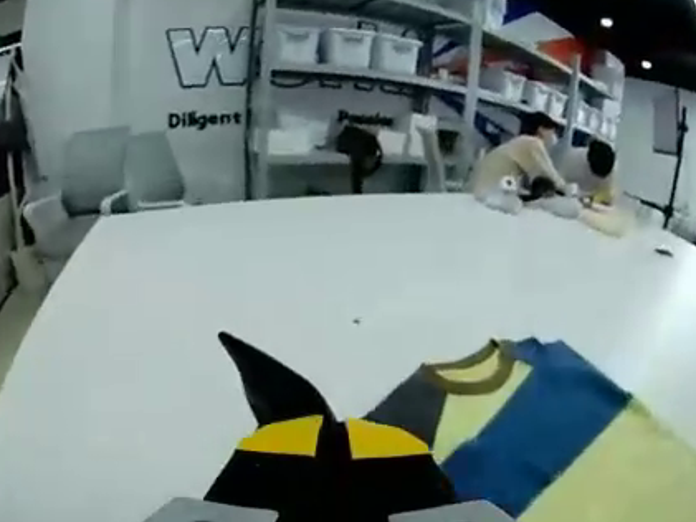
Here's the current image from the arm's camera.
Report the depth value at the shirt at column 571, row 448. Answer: 27 centimeters
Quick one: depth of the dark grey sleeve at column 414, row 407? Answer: 32 centimeters
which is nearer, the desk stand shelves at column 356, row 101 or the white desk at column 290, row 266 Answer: The white desk
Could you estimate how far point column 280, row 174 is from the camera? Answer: 242 centimeters
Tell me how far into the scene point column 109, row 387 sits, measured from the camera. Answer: 30 centimeters
